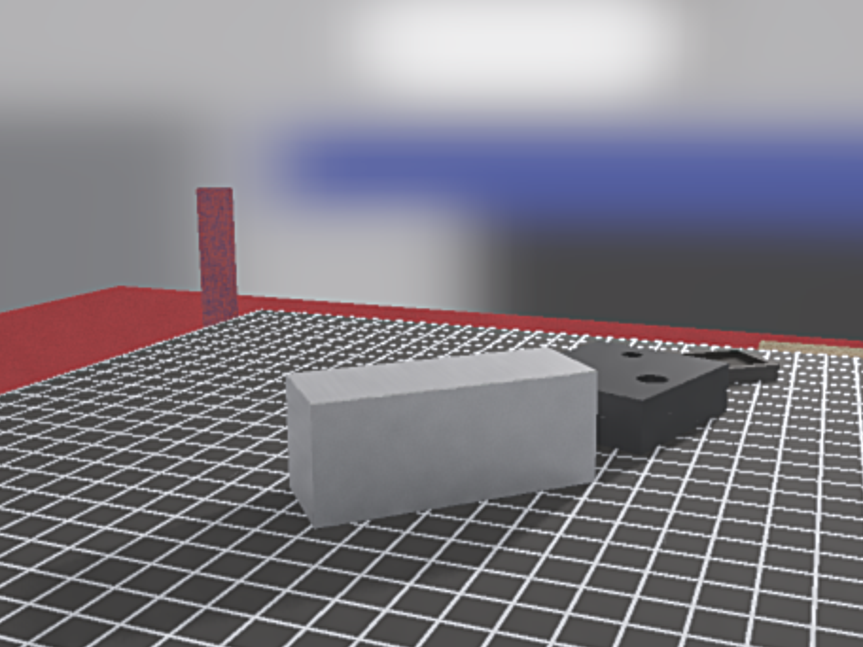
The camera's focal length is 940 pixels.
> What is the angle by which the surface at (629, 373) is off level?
1°
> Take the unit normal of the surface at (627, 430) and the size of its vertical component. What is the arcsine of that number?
0°
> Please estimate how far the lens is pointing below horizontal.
12°
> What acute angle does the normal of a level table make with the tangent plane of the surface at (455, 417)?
0°
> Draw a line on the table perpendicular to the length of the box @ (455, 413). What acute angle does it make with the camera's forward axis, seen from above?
20°
